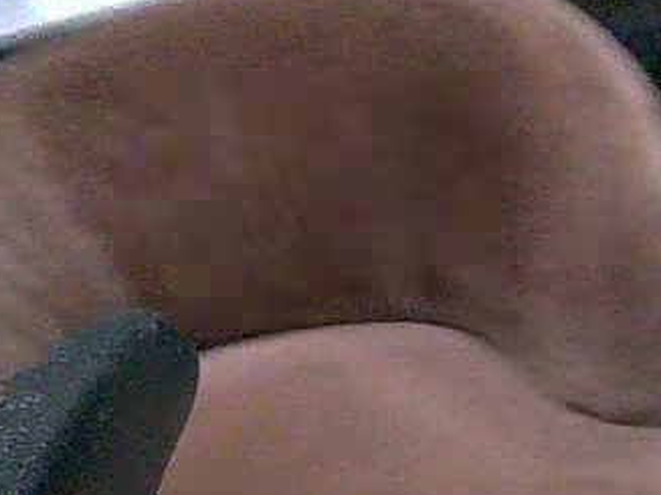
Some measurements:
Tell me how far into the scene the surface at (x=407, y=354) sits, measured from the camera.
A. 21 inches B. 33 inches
B.

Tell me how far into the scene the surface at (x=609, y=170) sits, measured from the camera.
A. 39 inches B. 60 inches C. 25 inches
C.

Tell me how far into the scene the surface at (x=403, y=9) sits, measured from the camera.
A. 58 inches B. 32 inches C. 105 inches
B.

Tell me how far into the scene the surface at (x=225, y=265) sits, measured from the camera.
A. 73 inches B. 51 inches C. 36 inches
C.

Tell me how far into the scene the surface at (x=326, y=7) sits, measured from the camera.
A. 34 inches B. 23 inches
A.

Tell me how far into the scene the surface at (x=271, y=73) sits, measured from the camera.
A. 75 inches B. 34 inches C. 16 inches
B.

